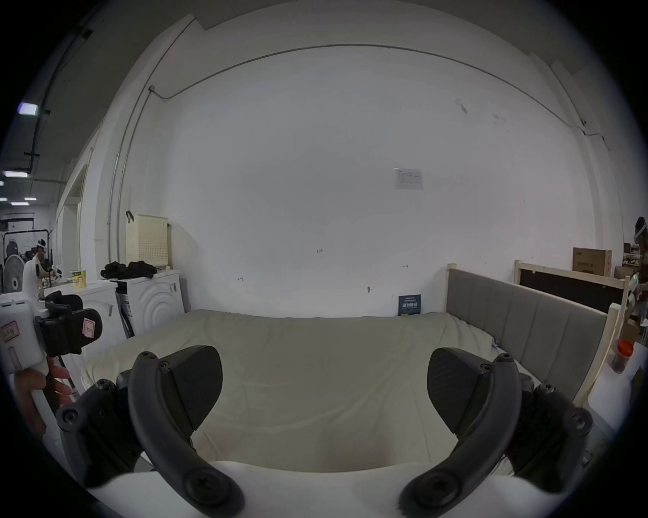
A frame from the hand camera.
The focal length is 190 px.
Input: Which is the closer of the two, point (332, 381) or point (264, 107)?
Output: Point (332, 381), I think.
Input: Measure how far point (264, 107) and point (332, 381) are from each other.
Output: My estimate is 2.04 metres.
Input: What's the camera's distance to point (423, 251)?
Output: Roughly 1.27 metres.
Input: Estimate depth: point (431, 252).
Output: The depth is 1.27 metres.
